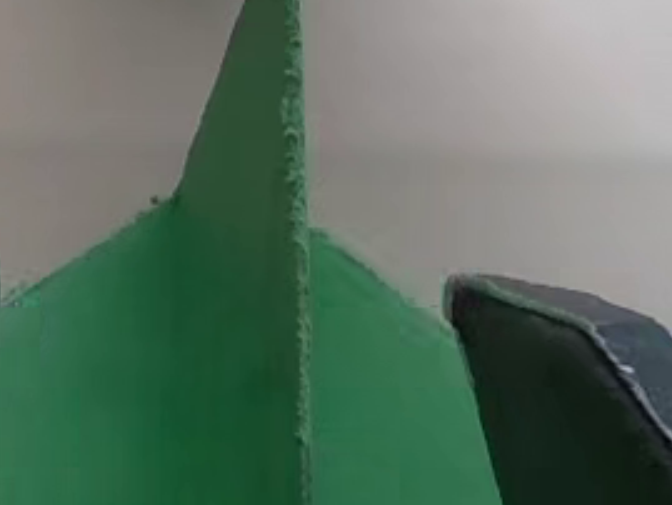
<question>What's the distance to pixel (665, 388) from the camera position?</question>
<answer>~0.073 metres</answer>
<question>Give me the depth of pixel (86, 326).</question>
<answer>~0.131 metres</answer>
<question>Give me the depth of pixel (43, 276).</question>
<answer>~0.131 metres</answer>
